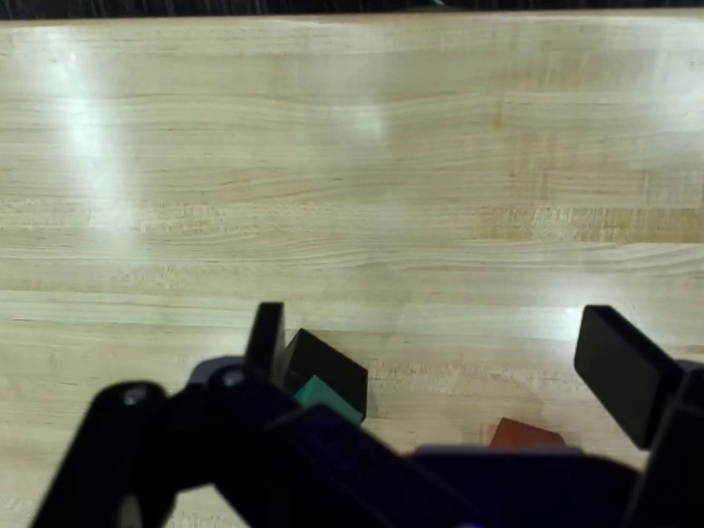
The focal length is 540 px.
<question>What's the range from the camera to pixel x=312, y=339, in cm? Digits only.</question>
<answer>42.9</answer>
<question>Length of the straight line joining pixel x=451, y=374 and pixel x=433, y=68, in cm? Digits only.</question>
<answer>23.3</answer>
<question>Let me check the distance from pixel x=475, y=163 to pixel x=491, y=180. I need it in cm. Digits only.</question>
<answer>1.7</answer>
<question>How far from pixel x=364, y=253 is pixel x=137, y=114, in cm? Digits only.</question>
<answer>19.8</answer>
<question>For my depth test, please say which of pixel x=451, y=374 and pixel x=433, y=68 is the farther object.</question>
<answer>pixel x=451, y=374</answer>
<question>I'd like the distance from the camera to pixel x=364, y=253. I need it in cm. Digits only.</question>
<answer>41.2</answer>
